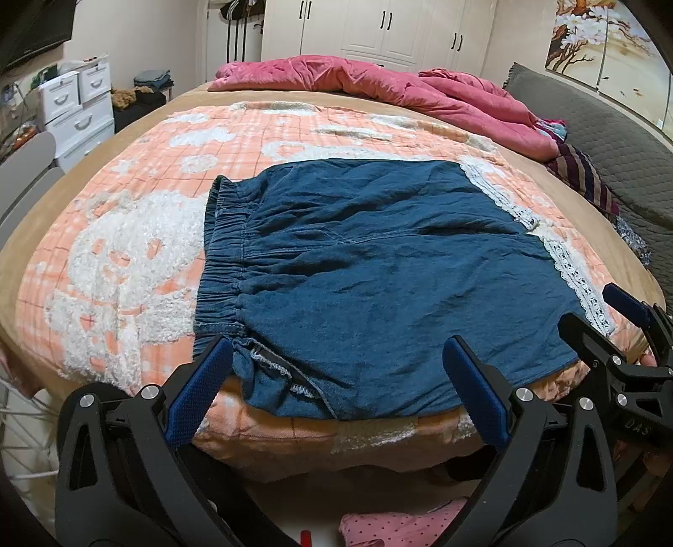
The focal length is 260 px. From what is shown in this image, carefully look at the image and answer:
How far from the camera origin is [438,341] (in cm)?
19.1

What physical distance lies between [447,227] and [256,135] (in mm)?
387

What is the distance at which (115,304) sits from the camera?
6.77 inches

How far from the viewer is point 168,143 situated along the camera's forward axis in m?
0.39

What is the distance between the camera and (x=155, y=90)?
51.22 inches

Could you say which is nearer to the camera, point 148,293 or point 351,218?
point 148,293

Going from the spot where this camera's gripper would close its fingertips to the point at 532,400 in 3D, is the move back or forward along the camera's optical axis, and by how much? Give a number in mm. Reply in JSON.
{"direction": "back", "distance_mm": 75}

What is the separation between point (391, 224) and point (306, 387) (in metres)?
0.19

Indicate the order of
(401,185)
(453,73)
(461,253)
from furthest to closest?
(453,73), (401,185), (461,253)

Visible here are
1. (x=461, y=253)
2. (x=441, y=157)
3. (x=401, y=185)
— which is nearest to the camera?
(x=461, y=253)

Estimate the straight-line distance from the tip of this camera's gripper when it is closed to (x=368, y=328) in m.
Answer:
0.07

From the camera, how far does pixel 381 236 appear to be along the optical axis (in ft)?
0.86

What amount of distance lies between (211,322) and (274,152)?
32.6cm

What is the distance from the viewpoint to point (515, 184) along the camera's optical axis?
19.43 inches

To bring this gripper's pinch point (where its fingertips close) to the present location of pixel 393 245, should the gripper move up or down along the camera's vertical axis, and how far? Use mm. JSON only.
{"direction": "up", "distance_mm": 58}

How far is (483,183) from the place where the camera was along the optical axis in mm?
455

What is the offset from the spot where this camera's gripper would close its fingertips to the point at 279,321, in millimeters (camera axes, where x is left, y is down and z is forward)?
(38, 1, 39)

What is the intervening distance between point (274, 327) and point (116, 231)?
0.24 metres

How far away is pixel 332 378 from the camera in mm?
153

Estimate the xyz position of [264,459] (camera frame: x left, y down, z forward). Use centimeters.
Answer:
(6.0, 16.1, 16.9)

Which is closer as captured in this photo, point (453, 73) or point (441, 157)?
point (441, 157)

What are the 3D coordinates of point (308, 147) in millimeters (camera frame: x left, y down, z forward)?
(49, -217, 428)

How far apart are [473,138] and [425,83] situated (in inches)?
29.21

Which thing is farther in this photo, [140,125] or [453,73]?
[453,73]

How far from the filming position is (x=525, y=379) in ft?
0.59

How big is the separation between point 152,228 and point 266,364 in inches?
8.34

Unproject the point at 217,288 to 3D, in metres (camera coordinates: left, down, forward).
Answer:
(0.090, 0.015, 0.182)
